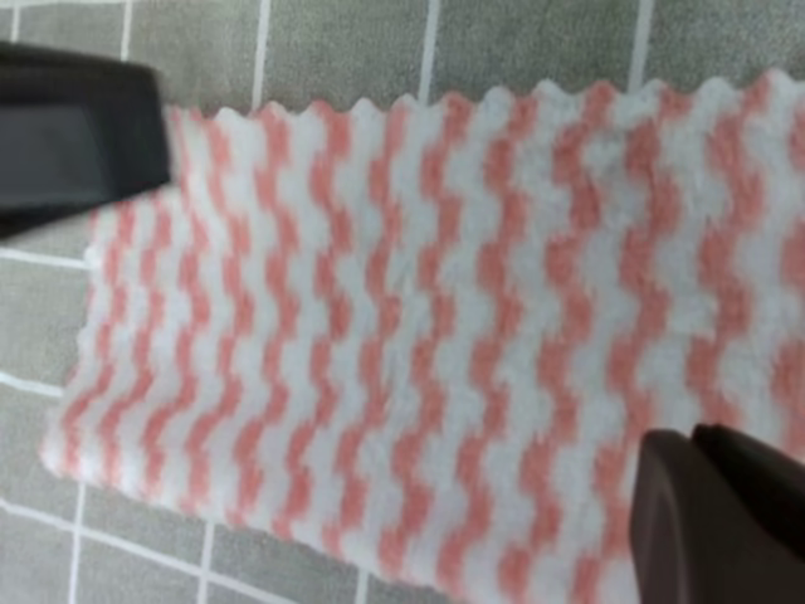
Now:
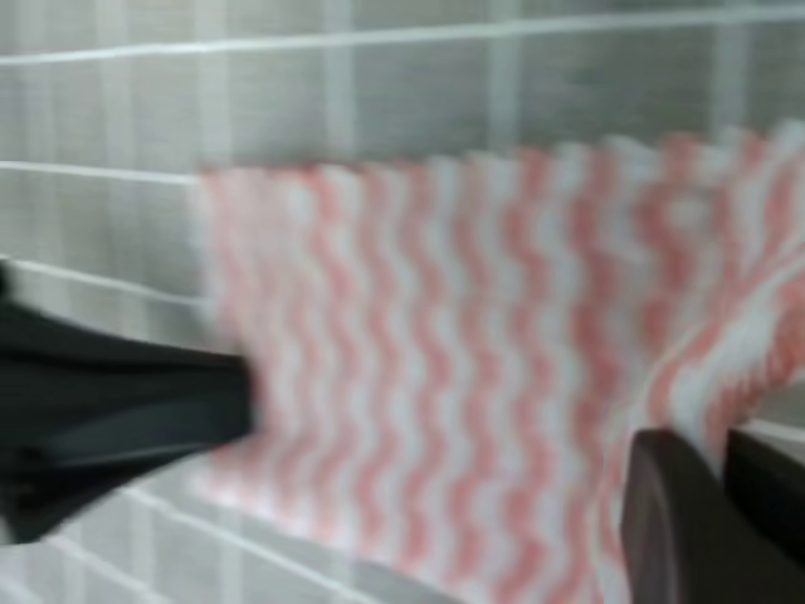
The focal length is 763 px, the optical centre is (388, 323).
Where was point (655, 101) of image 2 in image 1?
[578, 49]
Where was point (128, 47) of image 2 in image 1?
out of view
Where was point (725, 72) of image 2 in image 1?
[645, 23]
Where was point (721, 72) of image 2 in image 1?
[642, 23]
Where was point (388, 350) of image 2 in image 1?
[285, 303]
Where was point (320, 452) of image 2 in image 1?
[198, 413]
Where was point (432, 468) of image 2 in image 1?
[323, 425]
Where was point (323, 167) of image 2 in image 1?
[233, 110]
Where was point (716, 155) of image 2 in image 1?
[633, 101]
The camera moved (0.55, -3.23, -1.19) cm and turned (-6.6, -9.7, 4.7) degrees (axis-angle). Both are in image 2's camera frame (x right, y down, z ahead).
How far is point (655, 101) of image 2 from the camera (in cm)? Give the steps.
In image 1: (578, 49)
Lens distortion: small
Without the rotation = (578, 49) rotated by (6.6, 9.7, -4.7) degrees = (707, -97)
Disparity in y = -97 - 101 = -198 px
Pixels from centre = -97 - 323 = -420 px
Depth = (focal length * move down - pixels from centre * move ahead) / disparity = (763 * (-3.23) - (-420) * (-1.19)) / (-198) = (-2464.49 - 499.8) / (-198) = -2964.29 / (-198) = 15.0 cm
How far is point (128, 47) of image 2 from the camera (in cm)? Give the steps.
In image 1: out of view, so can't triangulate
Estimated depth: about 24.0 cm
